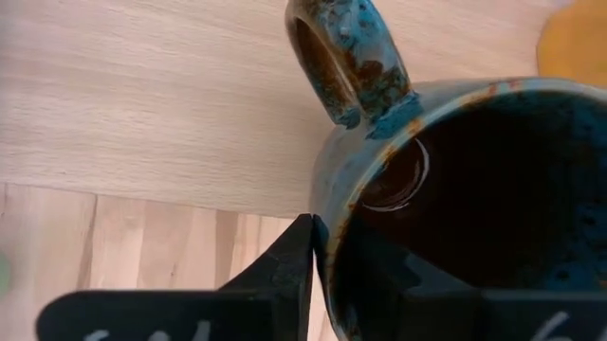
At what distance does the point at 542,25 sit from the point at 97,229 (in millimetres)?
328

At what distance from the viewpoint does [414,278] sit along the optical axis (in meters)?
0.06

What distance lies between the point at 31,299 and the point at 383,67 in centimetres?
21.8

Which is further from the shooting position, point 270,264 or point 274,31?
point 274,31

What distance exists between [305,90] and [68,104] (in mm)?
130

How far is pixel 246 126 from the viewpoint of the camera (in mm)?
183

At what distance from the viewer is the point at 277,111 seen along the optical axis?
18.6 centimetres

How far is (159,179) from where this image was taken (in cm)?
17.5

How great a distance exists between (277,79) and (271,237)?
0.325ft

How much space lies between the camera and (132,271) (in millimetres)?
180

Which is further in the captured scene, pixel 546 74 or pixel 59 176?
pixel 546 74

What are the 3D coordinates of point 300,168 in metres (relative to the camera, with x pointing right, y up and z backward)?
(-0.001, 0.002, -0.194)

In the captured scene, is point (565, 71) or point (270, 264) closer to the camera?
point (270, 264)

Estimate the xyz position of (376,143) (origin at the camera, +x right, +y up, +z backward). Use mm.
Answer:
(19, 7, -80)

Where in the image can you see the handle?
[346,57]

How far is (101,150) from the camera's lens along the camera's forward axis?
0.17 m

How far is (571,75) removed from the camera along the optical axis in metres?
0.20

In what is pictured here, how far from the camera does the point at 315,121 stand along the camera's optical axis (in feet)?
0.63
